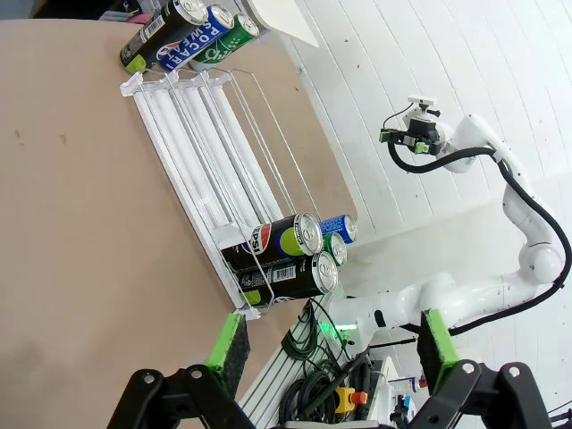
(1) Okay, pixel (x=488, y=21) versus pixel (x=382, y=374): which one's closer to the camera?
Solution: pixel (x=382, y=374)
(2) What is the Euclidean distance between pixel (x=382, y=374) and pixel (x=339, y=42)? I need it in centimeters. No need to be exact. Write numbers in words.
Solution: one hundred seventy-eight centimetres
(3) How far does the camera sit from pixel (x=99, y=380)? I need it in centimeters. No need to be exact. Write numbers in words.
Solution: twenty-six centimetres
